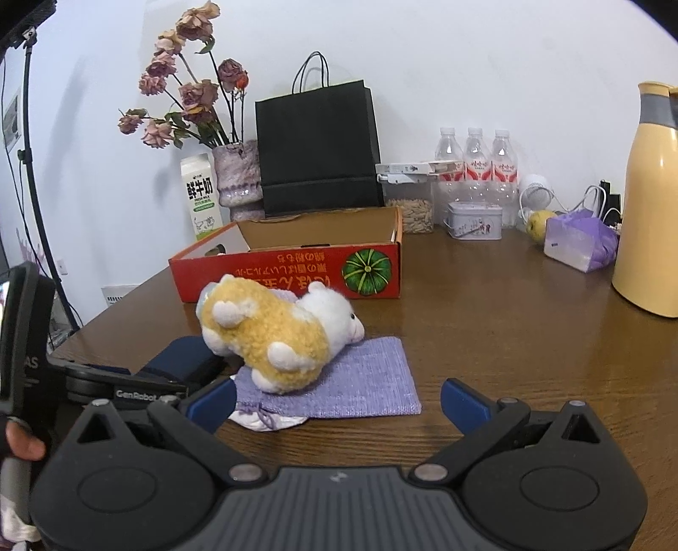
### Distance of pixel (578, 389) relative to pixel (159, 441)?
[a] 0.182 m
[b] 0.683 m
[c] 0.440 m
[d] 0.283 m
[d] 0.283 m

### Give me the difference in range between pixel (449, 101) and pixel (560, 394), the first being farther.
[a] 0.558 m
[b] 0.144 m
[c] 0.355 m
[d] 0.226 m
[c] 0.355 m

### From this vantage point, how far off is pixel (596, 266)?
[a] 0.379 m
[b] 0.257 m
[a] 0.379 m

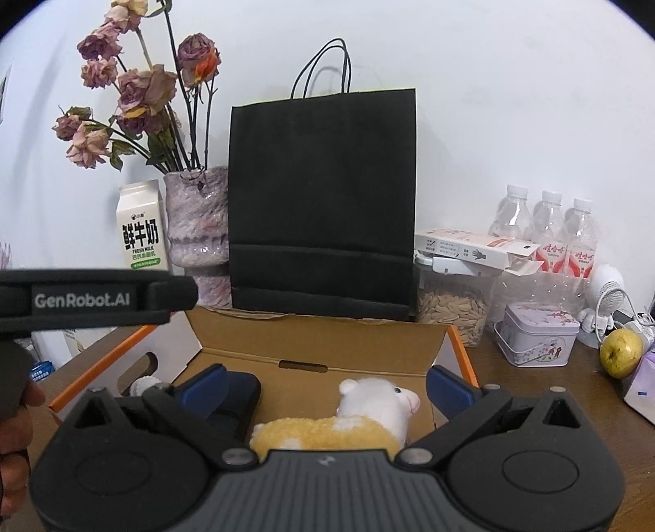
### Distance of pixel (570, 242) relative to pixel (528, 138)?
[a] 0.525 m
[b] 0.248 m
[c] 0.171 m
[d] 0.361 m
[c] 0.171 m

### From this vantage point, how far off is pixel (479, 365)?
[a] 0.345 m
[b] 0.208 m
[a] 0.345 m

